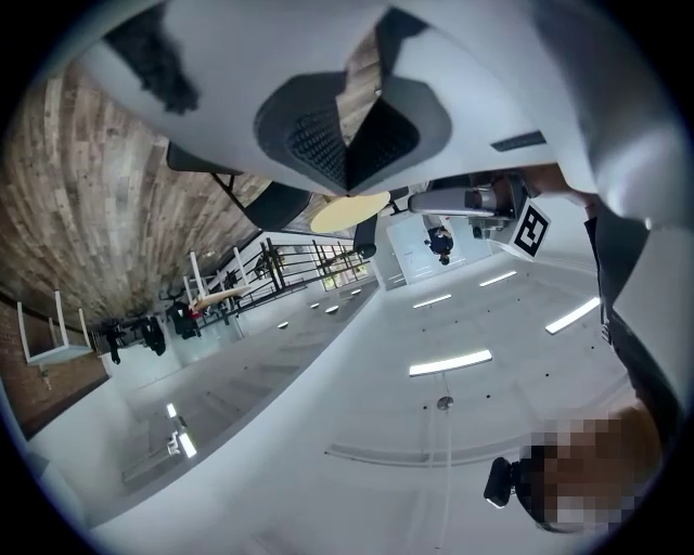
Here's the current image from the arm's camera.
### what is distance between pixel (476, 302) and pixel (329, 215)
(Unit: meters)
Approx. 5.83 m

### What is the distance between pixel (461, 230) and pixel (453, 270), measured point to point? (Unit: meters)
Approx. 1.37 m

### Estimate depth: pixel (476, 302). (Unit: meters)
Approx. 4.52 m

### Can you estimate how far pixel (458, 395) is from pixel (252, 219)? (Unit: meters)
Approx. 3.53 m

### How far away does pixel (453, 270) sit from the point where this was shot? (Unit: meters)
Approx. 4.91 m

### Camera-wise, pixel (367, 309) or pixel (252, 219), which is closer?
Pixel (252, 219)

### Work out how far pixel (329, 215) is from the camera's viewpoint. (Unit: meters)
Approx. 0.99 m

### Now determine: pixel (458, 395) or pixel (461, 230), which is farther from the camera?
Pixel (461, 230)

